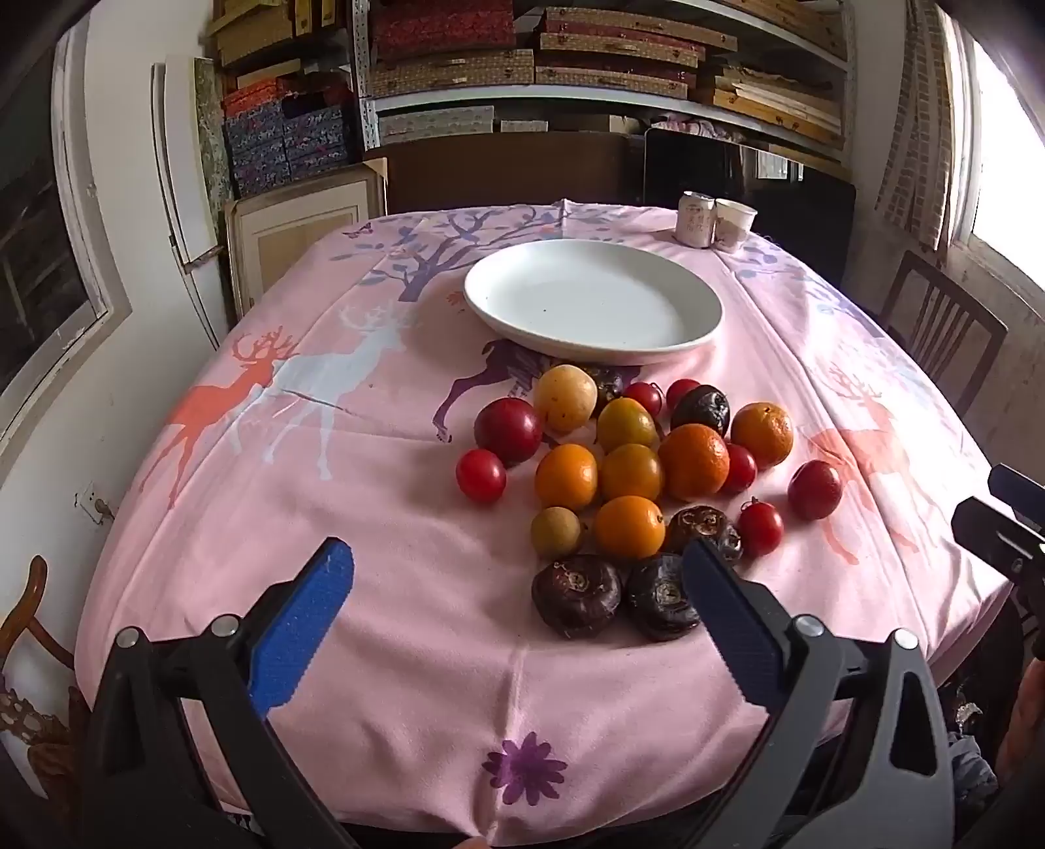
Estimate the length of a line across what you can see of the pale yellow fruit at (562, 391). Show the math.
Physical size ≈ 4.1 cm
Edges: (550, 369), (581, 425)
Size in the image = √((581 − 550)² + (425 − 369)²) = 64 px
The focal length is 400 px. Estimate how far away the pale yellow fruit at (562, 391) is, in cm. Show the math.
Depth = focal length × physical size ÷ size in the image = 400 × 4.1 ÷ 64 = 25.6 cm
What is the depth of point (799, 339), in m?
0.363
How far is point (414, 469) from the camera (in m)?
0.251
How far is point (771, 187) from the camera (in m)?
1.040
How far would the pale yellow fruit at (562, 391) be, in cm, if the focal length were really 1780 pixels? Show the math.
Depth = focal length × physical size ÷ size in the image = 1780 × 4.1 ÷ 64 = 114.0 cm
